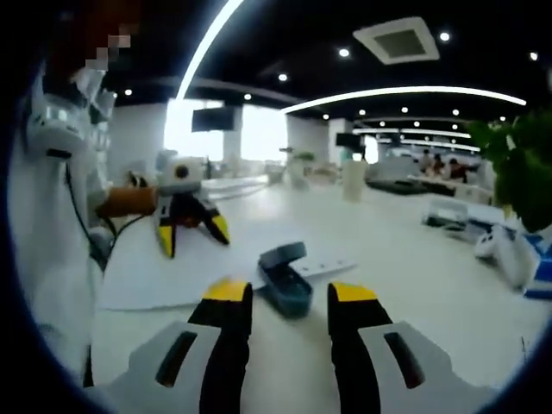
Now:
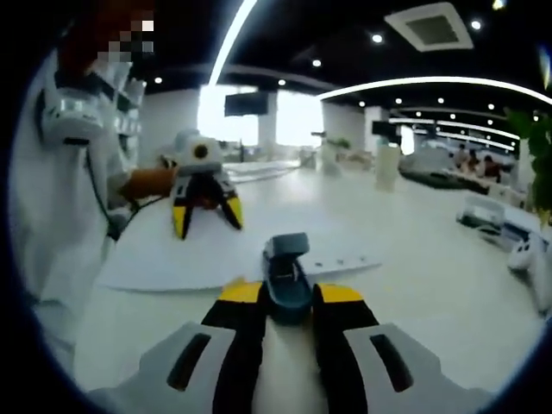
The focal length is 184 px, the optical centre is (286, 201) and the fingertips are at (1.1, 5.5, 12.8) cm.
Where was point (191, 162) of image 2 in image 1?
[172, 182]
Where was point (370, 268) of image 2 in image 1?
[346, 269]
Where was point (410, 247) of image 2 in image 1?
[381, 248]
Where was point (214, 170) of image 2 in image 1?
[193, 189]
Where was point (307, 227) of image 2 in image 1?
[287, 239]
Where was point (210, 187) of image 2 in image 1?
[191, 206]
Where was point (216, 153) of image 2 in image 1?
[196, 173]
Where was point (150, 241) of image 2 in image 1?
[142, 261]
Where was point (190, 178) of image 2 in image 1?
[171, 197]
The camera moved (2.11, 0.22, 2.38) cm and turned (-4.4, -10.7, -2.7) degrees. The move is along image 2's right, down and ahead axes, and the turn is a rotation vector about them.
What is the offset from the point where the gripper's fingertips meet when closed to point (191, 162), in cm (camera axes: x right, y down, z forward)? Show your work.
In image 1: (172, 182)
Lens distortion: too large to triangulate
Estimated depth ≈ 26.0 cm
Right of the camera ≈ -15.2 cm
Down from the camera ≈ -6.1 cm
From the fingertips = (right, down, depth) - fingertips = (-15.2, -6.1, 26.0) - (1.1, 5.5, 12.8) = (-16.3, -11.6, 13.2) cm
Is that point where the fingertips would close? no
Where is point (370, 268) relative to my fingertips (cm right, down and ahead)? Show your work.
In image 1: (346, 269)
Lens distortion: too large to triangulate
Estimated depth ≈ 15.5 cm
Right of the camera ≈ 8.1 cm
Down from the camera ≈ 6.5 cm
From the fingertips = (right, down, depth) - fingertips = (8.1, 6.5, 15.5) - (1.1, 5.5, 12.8) = (7.0, 1.0, 2.7) cm
Is that point where the fingertips would close? no
